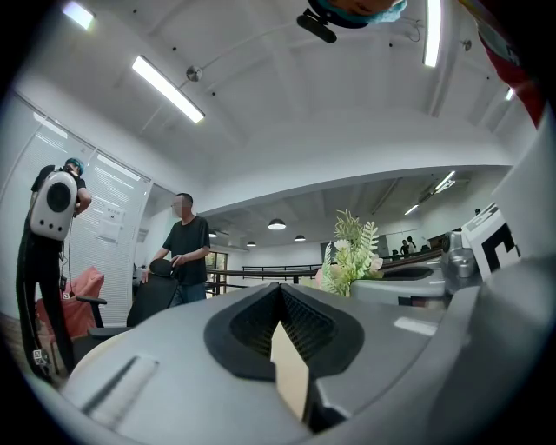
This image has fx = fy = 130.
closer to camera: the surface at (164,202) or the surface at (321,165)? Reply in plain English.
Of the surface at (164,202) and the surface at (321,165), the camera is closer to the surface at (321,165).

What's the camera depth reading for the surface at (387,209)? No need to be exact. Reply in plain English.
The surface at (387,209) appears at a camera distance of 571 centimetres.

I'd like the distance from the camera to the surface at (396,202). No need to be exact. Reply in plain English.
From the viewpoint of this photo, the surface at (396,202) is 501 centimetres away.

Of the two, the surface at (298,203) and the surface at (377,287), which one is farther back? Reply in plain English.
Comparing the surface at (298,203) with the surface at (377,287), the object at greater depth is the surface at (298,203).

